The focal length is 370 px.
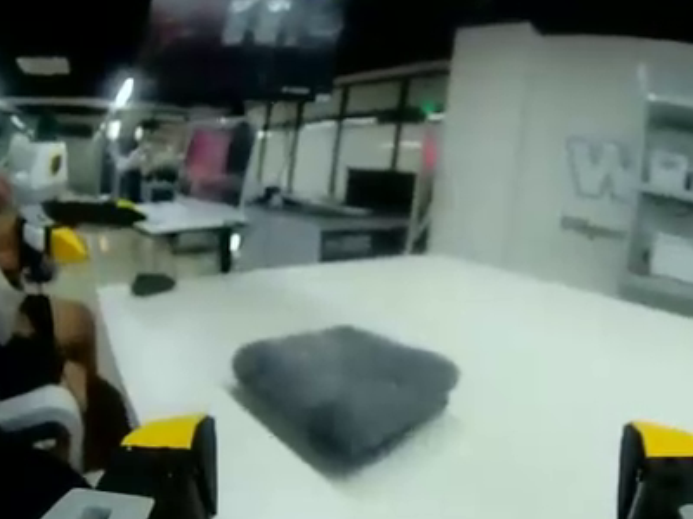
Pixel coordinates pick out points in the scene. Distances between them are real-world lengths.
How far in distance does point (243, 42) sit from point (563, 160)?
280.3 centimetres

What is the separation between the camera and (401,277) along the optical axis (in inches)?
40.08

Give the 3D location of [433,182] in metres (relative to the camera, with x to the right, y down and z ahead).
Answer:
(0.821, -0.737, 3.376)

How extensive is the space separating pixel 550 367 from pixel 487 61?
3304 mm

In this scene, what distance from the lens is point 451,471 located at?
282 mm

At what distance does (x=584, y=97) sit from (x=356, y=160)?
9.337ft

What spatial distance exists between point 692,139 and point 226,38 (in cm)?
304.0

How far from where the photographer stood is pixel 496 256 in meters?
3.093

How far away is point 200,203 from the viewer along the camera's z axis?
0.920 meters

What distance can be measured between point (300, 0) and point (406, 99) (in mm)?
3616

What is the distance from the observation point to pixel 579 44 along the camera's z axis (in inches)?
91.98

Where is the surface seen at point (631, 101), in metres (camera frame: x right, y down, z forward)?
(2.269, -1.334, 2.130)

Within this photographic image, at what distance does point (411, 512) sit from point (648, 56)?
3.501 metres

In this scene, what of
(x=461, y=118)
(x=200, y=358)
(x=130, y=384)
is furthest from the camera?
(x=461, y=118)

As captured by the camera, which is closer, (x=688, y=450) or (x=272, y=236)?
(x=688, y=450)

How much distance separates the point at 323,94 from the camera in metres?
0.826

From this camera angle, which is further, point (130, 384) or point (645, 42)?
point (645, 42)

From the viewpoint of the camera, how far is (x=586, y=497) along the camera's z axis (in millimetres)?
222

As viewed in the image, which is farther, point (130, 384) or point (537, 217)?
point (537, 217)

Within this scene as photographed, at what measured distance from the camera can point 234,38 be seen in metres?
0.785

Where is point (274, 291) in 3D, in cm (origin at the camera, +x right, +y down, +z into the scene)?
(-15.5, 6.8, 77.9)

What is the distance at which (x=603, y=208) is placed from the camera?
95.52 inches

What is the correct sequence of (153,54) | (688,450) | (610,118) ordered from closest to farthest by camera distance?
(688,450) < (153,54) < (610,118)
